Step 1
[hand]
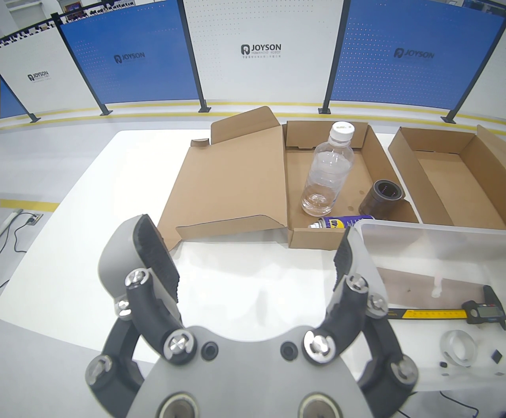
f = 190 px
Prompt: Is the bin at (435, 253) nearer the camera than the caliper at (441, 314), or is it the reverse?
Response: The caliper

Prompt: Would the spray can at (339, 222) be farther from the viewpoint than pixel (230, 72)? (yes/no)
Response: No

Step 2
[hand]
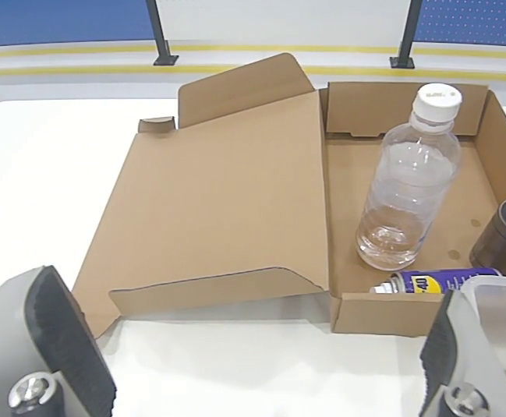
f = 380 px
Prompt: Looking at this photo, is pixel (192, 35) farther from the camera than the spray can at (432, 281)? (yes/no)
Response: Yes

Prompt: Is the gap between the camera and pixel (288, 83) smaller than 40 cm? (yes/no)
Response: No

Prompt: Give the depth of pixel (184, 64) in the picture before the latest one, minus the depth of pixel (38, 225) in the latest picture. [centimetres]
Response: 154.3 cm

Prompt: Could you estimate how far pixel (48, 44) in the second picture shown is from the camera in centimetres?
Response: 264.3 cm

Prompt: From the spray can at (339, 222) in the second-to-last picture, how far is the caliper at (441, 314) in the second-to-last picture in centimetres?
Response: 20.9 cm

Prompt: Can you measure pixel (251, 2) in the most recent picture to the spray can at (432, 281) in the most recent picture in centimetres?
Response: 233.4 cm

